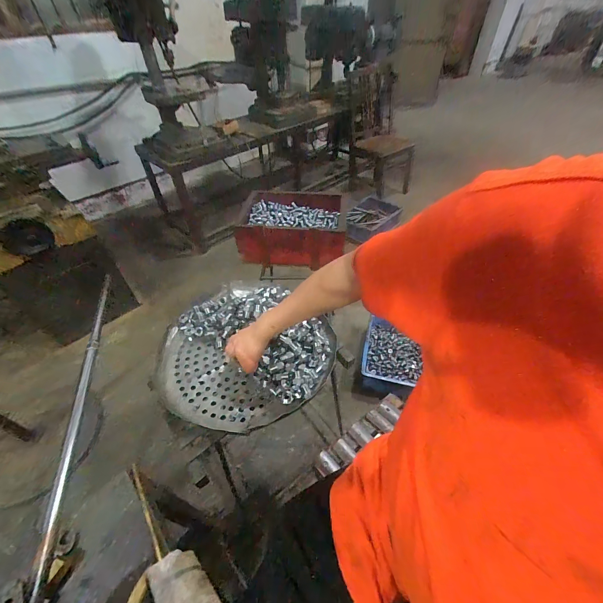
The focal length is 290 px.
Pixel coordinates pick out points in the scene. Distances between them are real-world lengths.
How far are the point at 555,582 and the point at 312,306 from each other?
0.358m

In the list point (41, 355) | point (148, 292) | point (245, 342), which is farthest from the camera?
point (148, 292)

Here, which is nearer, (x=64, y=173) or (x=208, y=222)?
(x=64, y=173)

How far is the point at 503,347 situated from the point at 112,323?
1897 millimetres

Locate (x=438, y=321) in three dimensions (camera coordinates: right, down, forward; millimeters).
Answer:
(113, 17, 240)

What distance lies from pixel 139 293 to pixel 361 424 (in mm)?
1675

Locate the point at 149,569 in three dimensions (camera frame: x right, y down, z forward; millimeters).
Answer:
(-202, 356, 387)

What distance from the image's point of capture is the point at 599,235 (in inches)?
5.72

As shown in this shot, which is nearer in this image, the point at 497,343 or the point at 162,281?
the point at 497,343

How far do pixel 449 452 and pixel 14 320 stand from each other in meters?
1.947

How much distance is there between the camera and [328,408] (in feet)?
3.931

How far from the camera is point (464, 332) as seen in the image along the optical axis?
8.11 inches

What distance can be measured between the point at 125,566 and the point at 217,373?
322 mm

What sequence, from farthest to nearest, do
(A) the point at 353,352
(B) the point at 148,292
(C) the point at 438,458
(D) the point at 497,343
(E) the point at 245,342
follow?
(B) the point at 148,292
(A) the point at 353,352
(E) the point at 245,342
(C) the point at 438,458
(D) the point at 497,343

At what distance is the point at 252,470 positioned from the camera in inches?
45.44

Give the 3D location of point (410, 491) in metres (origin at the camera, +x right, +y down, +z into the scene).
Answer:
(0.106, 0.185, 0.282)

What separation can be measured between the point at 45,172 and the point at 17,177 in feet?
0.330

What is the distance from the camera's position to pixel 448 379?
225 millimetres

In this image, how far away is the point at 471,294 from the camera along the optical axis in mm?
199

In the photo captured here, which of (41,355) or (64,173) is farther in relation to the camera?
(41,355)

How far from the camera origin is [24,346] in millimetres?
1460

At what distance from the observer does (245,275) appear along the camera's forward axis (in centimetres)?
223.0

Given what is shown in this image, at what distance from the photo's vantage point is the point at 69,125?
1.177 m
